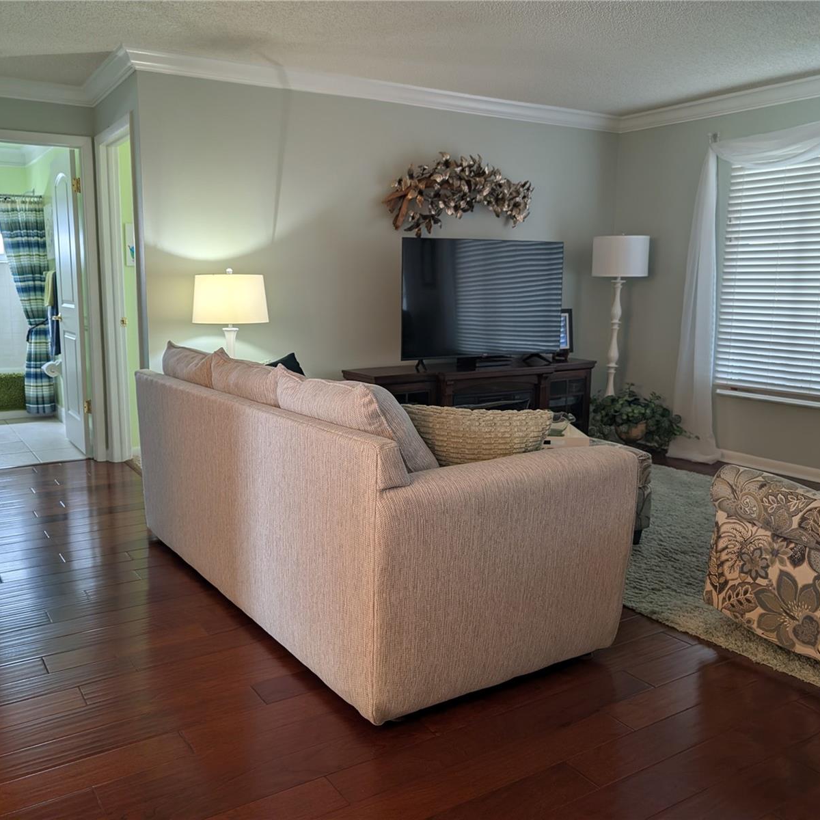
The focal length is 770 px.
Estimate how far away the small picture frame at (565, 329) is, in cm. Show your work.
Edges: (568, 308), (565, 355)
Physical size ≈ 34.8 cm
Size in the image = √((568 − 565)² + (355 − 308)²) = 47 px
Depth = focal length × physical size ÷ size in the image = 770 × 34.8 ÷ 47 = 570.1 cm
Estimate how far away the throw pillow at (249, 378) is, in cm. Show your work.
Edges: (211, 367), (276, 387)
Physical size ≈ 24.8 cm
Size in the image = √((276 − 211)² + (387 − 367)²) = 68 px
Depth = focal length × physical size ÷ size in the image = 770 × 24.8 ÷ 68 = 280.8 cm
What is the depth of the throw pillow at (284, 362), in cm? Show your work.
Edges: (267, 363), (304, 373)
Physical size ≈ 20.0 cm
Size in the image = √((304 − 267)² + (373 − 363)²) = 38 px
Depth = focal length × physical size ÷ size in the image = 770 × 20.0 ÷ 38 = 405.3 cm
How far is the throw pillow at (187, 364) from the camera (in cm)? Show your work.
Edges: (162, 357), (211, 372)
Physical size ≈ 22.0 cm
Size in the image = √((211 − 162)² + (372 − 357)²) = 51 px
Depth = focal length × physical size ÷ size in the image = 770 × 22.0 ÷ 51 = 332.2 cm
